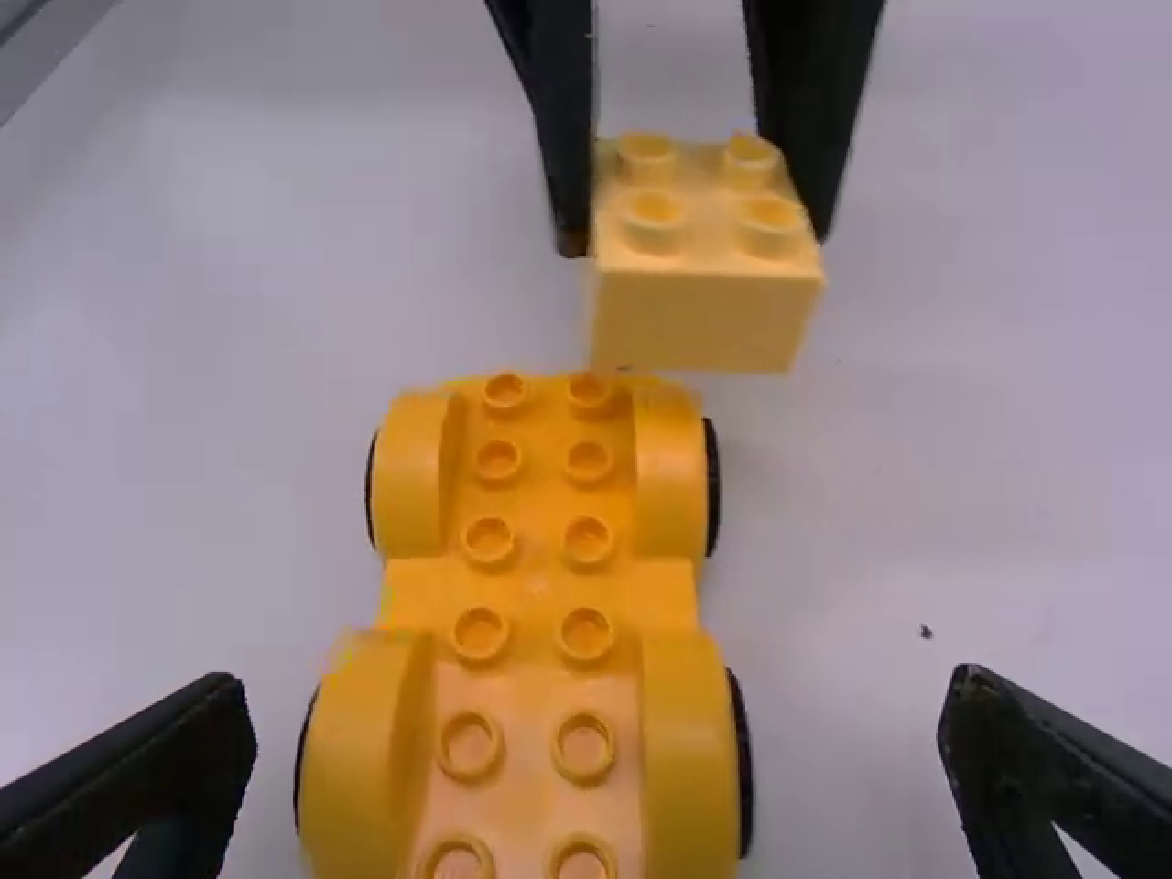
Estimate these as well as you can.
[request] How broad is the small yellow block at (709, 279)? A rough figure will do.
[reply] 3 centimetres.
